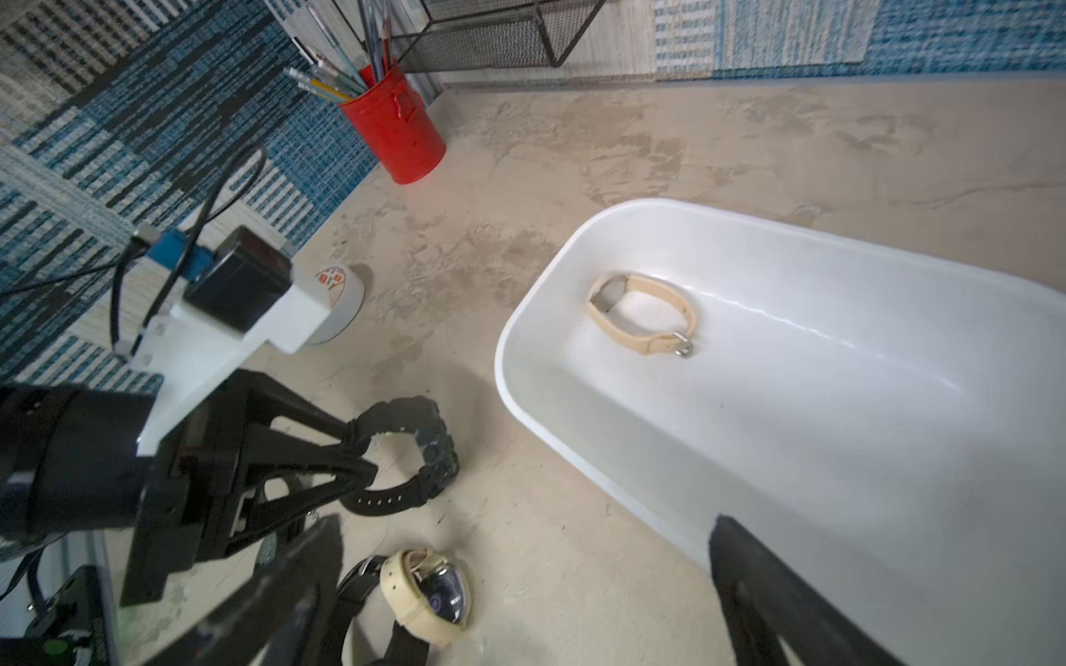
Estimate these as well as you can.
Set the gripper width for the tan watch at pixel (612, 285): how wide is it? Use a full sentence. Side to side, the width of the tan watch at pixel (612, 285) is about 3.0in.
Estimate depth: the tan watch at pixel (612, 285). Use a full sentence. The camera sees the tan watch at pixel (612, 285) at a depth of 11.1in.
